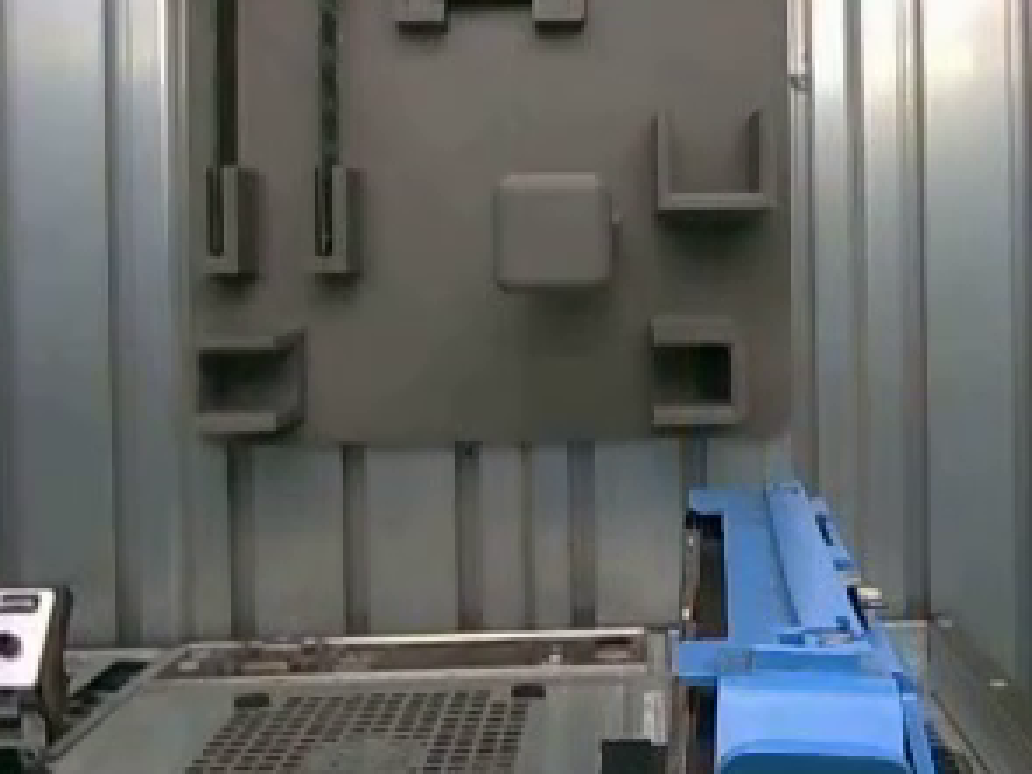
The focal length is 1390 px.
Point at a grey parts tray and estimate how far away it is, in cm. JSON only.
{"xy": [491, 92], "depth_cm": 47.8}
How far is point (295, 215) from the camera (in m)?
0.473
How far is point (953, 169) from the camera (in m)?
0.498
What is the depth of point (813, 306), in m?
0.496
